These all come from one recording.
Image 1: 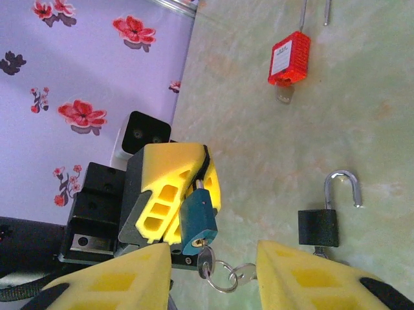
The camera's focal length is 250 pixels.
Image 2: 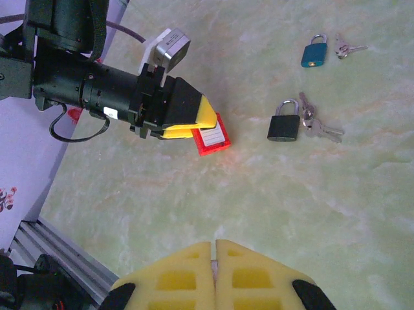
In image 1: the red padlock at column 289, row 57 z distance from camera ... 10.0 inches
